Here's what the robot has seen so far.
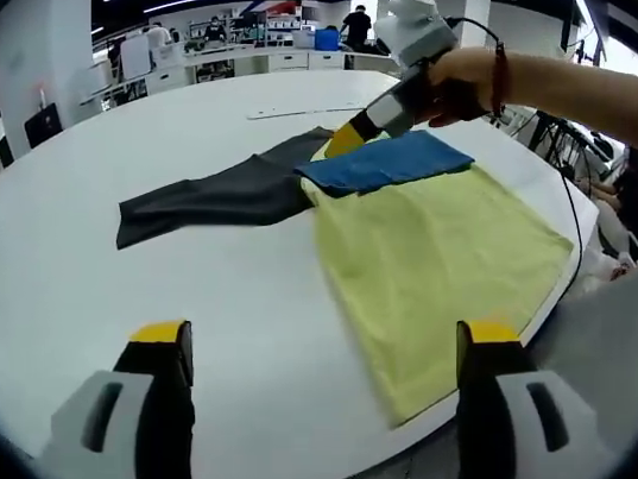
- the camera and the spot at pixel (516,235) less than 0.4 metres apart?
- Yes.
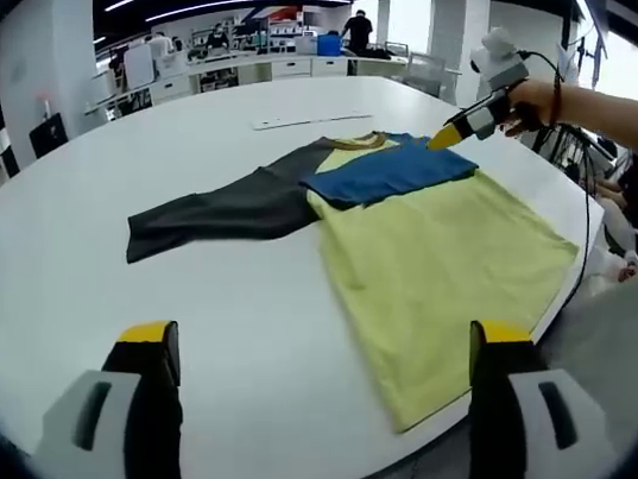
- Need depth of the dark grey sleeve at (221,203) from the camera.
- 0.296 metres.
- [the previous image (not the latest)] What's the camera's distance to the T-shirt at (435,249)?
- 0.240 metres.
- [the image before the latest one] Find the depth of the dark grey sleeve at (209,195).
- 0.277 metres.
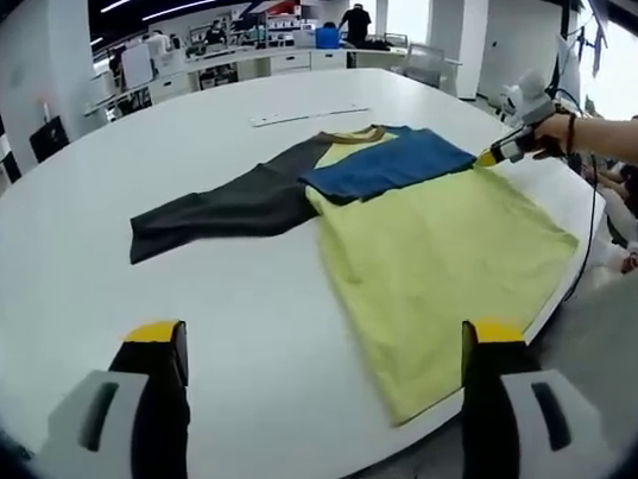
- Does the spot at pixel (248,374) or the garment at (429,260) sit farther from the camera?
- The garment at (429,260).
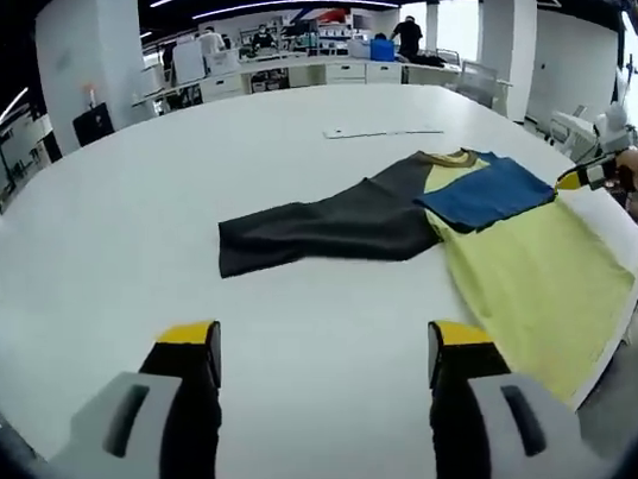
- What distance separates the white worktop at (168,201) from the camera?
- 0.347 metres.
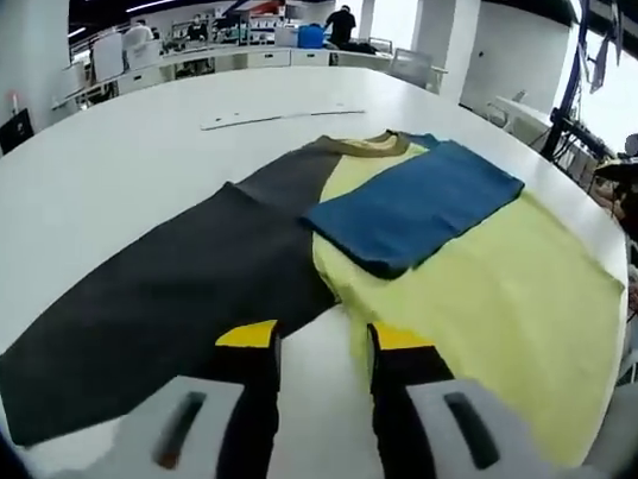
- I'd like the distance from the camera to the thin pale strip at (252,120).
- 0.349 metres.
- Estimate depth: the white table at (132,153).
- 0.268 metres.
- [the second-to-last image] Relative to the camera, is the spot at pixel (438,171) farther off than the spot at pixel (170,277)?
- Yes.
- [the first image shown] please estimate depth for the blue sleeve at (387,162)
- 0.347 metres.
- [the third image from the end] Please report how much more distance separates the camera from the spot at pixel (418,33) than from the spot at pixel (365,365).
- 3.533 metres.
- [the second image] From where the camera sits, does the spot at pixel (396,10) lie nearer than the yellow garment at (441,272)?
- No.
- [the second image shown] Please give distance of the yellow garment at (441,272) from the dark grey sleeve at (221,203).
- 0.265 metres.
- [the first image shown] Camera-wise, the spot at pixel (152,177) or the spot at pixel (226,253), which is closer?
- The spot at pixel (226,253).
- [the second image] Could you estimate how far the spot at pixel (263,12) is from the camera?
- 4.191 metres.
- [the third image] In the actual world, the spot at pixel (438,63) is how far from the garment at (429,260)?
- 2.957 metres.
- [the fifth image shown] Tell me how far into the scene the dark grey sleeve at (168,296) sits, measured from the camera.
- 0.133 metres.
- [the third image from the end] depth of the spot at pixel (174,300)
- 0.212 metres.
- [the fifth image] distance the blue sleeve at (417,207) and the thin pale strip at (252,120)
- 0.283 metres.
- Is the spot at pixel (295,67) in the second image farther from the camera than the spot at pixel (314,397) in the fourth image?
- Yes.
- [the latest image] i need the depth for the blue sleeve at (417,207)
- 0.210 metres.
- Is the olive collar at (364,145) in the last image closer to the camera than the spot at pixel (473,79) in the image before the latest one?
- Yes.
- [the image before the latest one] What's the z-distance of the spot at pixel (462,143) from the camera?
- 0.465 metres.
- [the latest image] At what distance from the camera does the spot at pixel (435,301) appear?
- 0.148 metres.
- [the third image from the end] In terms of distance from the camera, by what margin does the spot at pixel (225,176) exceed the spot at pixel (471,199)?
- 0.049 metres.
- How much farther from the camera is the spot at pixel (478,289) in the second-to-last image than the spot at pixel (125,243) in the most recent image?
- 0.045 metres.
